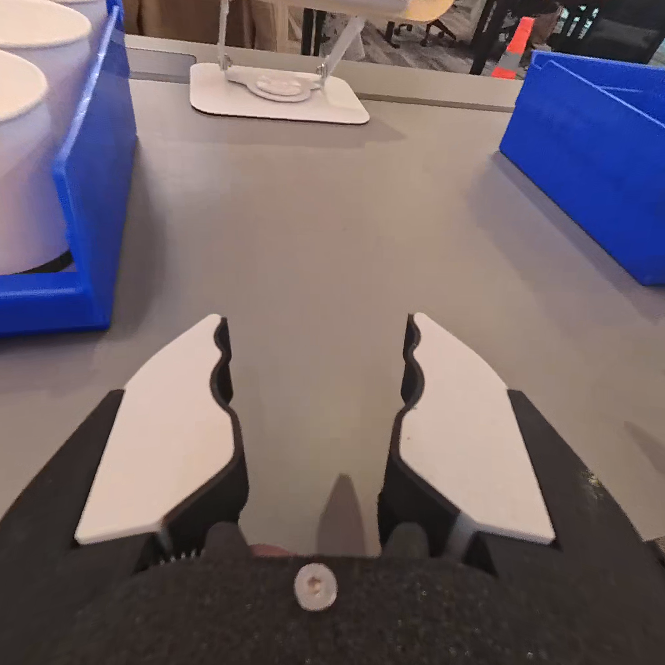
The spot at pixel (179, 318) has a depth from the camera of 22 cm.
The spot at pixel (278, 449) has a depth from the camera of 18 cm.
The spot at pixel (154, 19) has a depth from the camera of 127 cm.
The spot at pixel (112, 628) has a depth from the camera of 4 cm.
